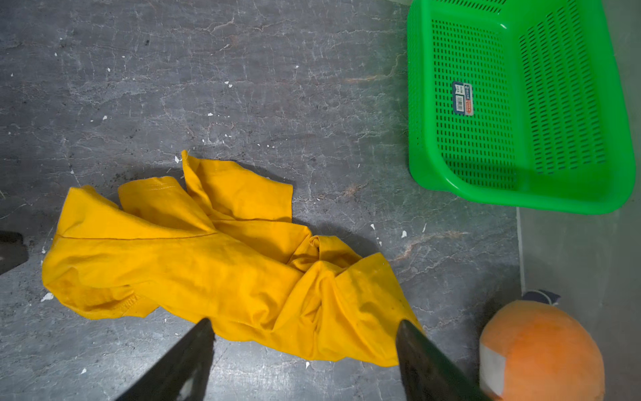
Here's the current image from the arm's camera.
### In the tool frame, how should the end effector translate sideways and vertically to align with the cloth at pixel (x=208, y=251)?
114 mm left; 68 mm down

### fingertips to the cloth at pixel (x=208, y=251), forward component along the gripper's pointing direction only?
133 mm

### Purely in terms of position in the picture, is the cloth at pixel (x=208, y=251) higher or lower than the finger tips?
higher

